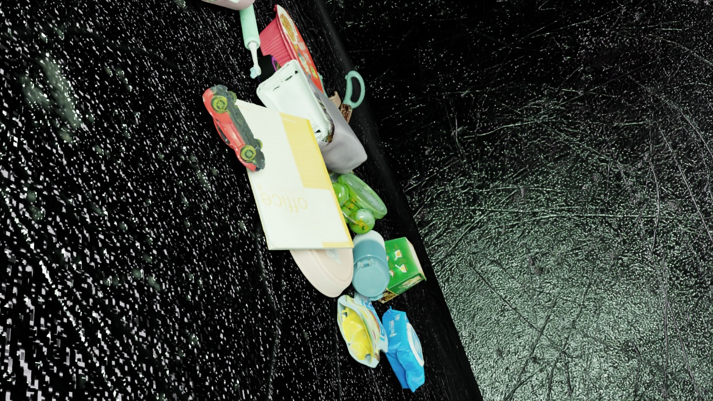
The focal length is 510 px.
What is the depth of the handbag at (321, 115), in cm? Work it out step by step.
Edges: (273, 74), (355, 168)
Physical size parallel to the image plane ≈ 20.9 cm
Size in pixels = √((355 − 273)² + (168 − 74)²) = 125 px
Depth = focal length × physical size / size in pixels = 510 × 20.9 / 125 = 85.3 cm
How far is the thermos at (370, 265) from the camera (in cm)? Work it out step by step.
Edges: (373, 230), (371, 300)
Physical size parallel to the image plane ≈ 12.0 cm
Size in pixels = √((373 − 371)² + (300 − 230)²) = 70 px
Depth = focal length × physical size / size in pixels = 510 × 12.0 / 70 = 87.4 cm
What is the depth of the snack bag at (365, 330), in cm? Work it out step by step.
Edges: (344, 294), (374, 367)
Physical size parallel to the image plane ≈ 12.2 cm
Size in pixels = √((374 − 344)² + (367 − 294)²) = 79 px
Depth = focal length × physical size / size in pixels = 510 × 12.2 / 79 = 78.8 cm
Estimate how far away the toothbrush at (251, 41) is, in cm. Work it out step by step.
Edges: (246, 8), (258, 76)
Physical size parallel to the image plane ≈ 11.6 cm
Size in pixels = √((258 − 246)² + (76 − 8)²) = 69 px
Depth = focal length × physical size / size in pixels = 510 × 11.6 / 69 = 85.7 cm
